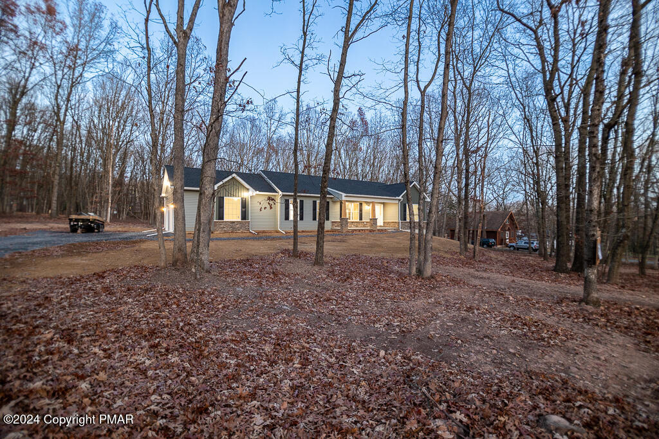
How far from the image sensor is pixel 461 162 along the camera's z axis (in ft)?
56.7

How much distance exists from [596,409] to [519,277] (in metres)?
8.16

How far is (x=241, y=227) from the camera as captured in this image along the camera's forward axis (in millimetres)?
20219

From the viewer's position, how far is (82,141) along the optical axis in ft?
113

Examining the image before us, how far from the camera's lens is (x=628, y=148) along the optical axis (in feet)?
28.1

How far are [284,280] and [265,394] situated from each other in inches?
188

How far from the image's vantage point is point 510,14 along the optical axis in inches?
390

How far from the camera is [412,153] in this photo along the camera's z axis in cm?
2298

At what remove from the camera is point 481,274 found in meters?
10.2

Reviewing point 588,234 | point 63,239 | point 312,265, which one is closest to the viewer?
point 588,234

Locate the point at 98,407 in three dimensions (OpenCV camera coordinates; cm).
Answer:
(-208, 169, 257)

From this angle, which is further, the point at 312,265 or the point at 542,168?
the point at 542,168

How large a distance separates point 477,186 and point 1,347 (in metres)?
20.5

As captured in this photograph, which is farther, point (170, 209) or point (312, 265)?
point (170, 209)

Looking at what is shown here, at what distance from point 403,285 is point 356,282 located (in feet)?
4.20

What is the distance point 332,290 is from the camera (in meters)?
7.19

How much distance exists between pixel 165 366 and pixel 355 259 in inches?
345

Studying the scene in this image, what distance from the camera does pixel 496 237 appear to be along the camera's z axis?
42.8 m

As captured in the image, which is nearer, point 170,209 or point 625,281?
point 625,281

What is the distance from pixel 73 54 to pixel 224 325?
97.9 ft

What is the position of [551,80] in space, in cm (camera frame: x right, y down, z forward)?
(889, -560, 1144)

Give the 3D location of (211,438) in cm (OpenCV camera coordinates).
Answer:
(-100, 187, 242)

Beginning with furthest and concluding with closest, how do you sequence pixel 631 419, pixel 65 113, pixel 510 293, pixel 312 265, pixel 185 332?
pixel 65 113 → pixel 312 265 → pixel 510 293 → pixel 185 332 → pixel 631 419
